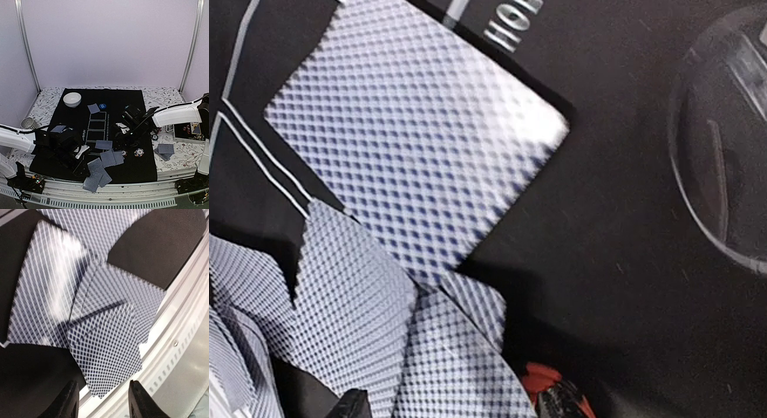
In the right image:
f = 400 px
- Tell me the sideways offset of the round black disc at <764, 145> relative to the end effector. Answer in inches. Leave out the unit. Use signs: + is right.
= +2.7
